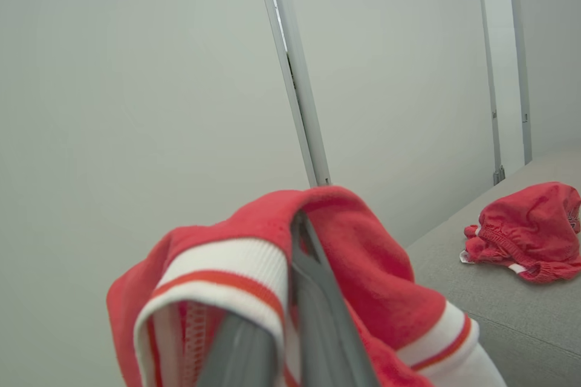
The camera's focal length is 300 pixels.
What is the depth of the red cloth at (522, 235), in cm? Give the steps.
Actual size ≈ 13.8 cm
Opposite edges: (520, 191), (525, 279)
Size in the image = √((525 − 520)² + (279 − 191)²) = 88 px
Depth = focal length × actual size ÷ size in the image = 300 × 13.8 ÷ 88 = 47.0 cm
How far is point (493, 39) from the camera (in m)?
1.201
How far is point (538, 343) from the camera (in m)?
0.372
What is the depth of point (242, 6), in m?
0.648
